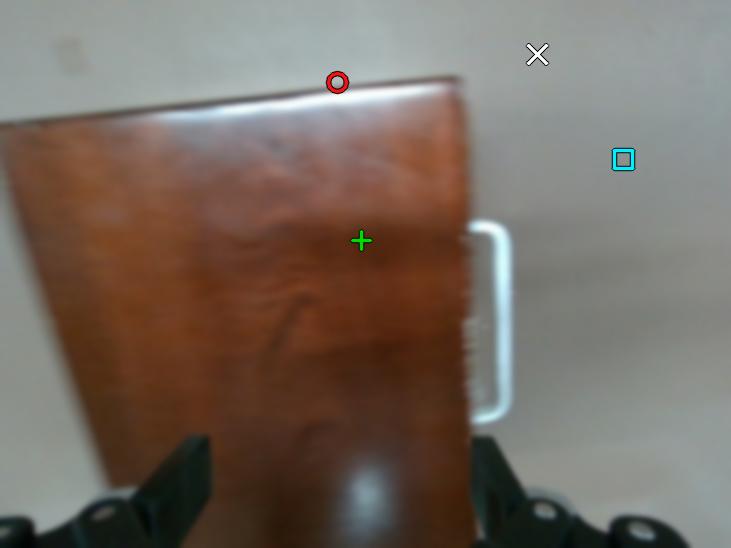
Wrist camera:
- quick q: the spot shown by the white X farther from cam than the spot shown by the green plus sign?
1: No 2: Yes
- 2
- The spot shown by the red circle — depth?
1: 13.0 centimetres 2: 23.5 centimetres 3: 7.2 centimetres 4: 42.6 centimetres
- 4
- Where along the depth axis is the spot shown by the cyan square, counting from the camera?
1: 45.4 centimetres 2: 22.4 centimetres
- 1
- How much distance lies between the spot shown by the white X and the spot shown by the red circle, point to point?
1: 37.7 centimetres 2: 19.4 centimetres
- 2
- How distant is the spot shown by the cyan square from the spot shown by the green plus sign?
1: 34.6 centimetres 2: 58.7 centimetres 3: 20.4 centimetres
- 1
